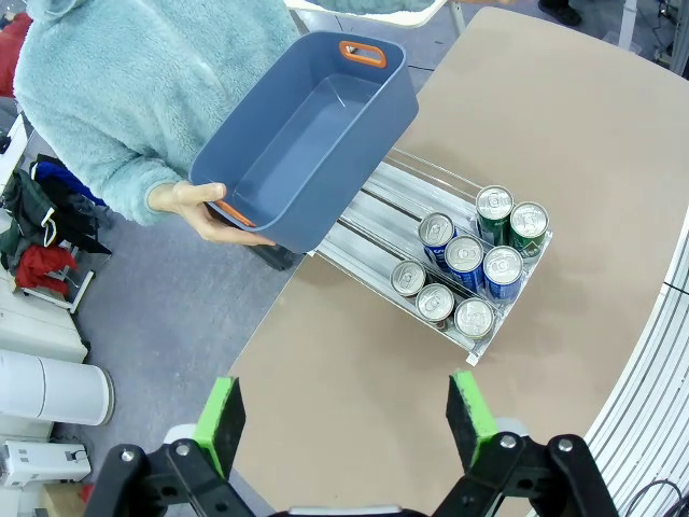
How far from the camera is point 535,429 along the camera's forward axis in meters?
0.511

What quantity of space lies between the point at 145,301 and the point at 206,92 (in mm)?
1918

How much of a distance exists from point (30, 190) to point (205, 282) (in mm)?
1193

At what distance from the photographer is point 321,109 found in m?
0.555

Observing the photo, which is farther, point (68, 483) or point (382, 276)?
point (68, 483)

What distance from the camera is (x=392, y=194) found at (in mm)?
713

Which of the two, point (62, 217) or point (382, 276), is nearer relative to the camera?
point (382, 276)

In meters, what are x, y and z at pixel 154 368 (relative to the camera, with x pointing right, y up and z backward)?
(-1.067, -0.596, -1.931)

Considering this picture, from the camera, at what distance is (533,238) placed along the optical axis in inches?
18.48

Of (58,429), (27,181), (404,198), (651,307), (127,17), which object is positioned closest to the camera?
(127,17)

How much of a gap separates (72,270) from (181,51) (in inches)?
111.75

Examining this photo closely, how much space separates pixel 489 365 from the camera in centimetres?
56.8

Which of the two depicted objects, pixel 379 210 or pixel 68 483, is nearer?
pixel 379 210

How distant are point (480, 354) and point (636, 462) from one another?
16.52 inches

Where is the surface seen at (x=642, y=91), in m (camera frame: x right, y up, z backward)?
(0.608, 0.351, -0.572)

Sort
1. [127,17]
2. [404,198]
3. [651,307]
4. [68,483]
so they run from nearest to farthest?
[127,17]
[651,307]
[404,198]
[68,483]

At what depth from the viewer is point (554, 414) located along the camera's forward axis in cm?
50.6

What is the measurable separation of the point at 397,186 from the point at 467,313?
31.4cm

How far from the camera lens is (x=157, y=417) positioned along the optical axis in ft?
5.998

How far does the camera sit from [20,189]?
5.272ft

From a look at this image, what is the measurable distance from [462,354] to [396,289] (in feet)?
0.552

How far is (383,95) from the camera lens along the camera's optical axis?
41.1 centimetres

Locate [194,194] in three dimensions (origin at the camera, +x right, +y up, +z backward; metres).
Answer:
(-0.185, 0.082, -0.444)
